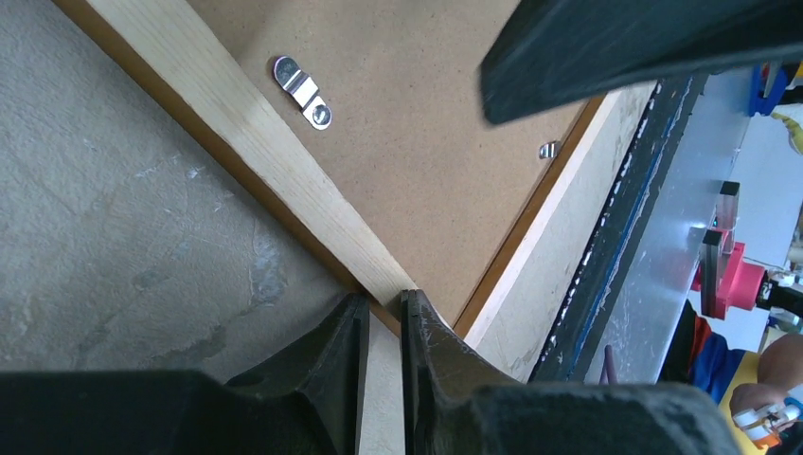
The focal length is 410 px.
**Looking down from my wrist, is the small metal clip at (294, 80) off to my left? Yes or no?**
Yes.

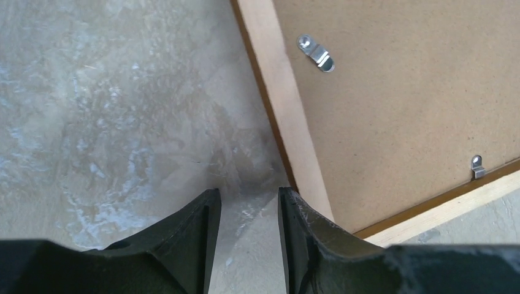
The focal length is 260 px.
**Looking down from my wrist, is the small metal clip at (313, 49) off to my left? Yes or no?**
No.

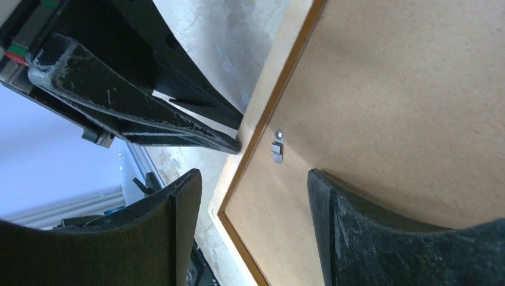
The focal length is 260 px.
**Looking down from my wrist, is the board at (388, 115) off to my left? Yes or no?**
No.

